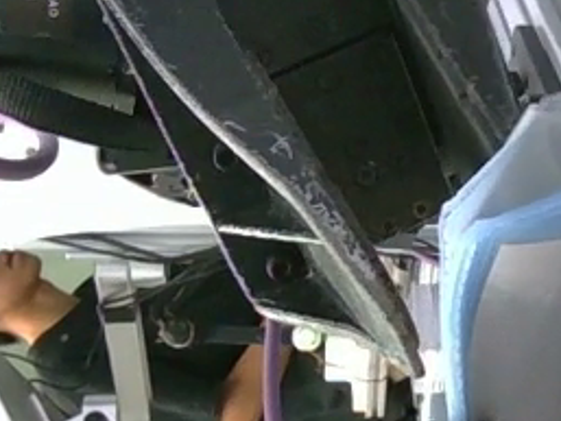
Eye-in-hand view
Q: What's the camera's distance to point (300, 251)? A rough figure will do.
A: 24 centimetres
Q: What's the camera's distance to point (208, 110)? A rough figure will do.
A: 21 centimetres
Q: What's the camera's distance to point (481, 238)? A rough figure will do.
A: 12 centimetres
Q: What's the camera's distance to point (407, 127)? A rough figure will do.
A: 24 centimetres
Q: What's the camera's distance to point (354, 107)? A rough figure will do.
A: 24 centimetres
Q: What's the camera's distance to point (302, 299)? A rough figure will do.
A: 23 centimetres
